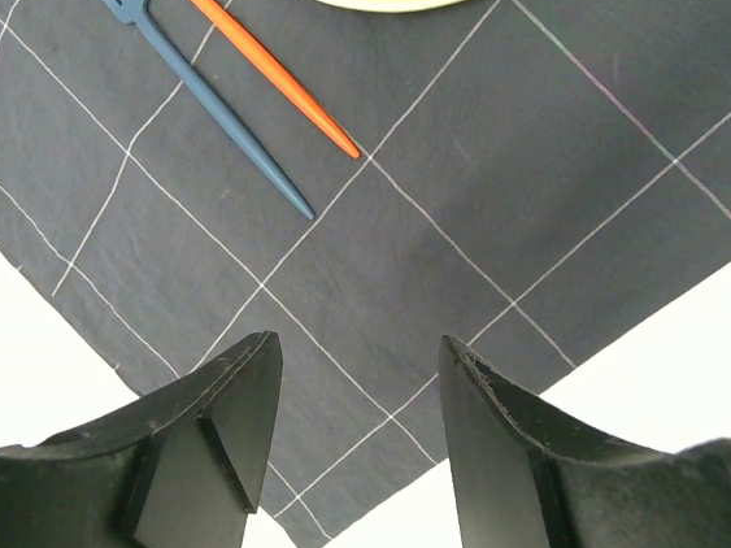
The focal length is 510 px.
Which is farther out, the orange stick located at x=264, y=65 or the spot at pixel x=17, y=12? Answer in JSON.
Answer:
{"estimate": "spot at pixel x=17, y=12"}
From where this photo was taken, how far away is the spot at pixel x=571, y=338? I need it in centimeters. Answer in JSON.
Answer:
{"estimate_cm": 22.8}
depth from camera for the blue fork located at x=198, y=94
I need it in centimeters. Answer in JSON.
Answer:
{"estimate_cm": 25.1}
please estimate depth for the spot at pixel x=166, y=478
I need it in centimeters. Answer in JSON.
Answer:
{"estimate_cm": 7.0}
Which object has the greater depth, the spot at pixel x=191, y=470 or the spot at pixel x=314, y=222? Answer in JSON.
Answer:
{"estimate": "spot at pixel x=314, y=222"}
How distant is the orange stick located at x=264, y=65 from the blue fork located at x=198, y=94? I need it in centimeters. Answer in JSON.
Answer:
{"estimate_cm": 3.9}
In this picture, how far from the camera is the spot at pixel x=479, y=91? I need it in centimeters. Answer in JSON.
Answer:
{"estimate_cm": 21.5}
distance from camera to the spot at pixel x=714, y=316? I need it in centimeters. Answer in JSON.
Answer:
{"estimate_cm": 20.8}
